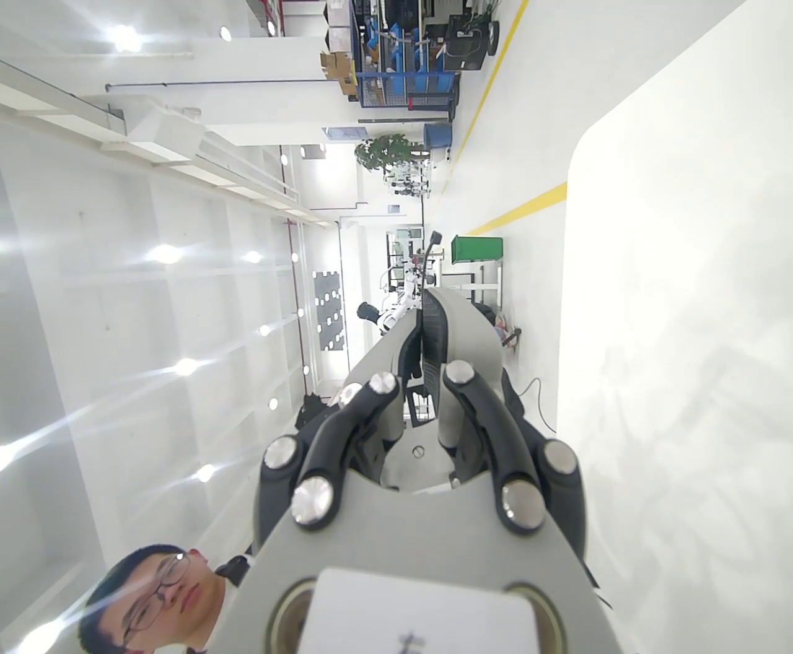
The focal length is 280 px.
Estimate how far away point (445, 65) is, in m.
3.092
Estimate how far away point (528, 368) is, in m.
2.112
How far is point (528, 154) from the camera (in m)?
2.024
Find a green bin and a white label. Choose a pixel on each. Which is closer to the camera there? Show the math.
Green bin: pixel (466, 248), depth ≈ 254.7 cm
White label: pixel (359, 612), depth ≈ 4.4 cm
Comparison: 4.4 < 254.7
Answer: white label
